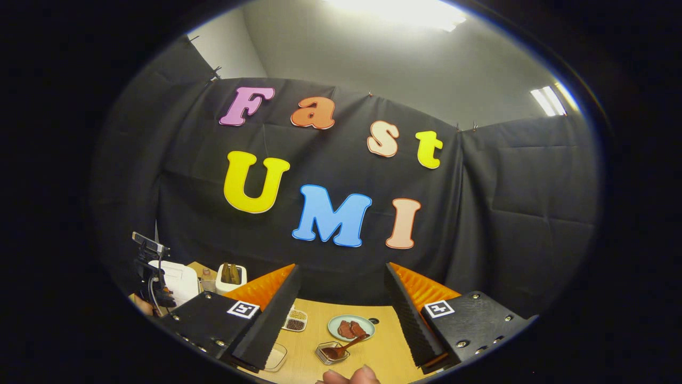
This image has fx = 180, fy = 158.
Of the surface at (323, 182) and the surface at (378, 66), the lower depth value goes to the surface at (323, 182).
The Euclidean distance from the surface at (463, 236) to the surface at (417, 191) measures 428 mm.
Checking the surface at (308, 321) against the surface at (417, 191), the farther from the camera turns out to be the surface at (417, 191).
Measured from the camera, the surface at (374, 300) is 802 mm away.
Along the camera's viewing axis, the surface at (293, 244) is 766 mm out.
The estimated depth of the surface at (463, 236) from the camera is 800 mm.
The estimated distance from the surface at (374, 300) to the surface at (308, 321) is 449 mm.
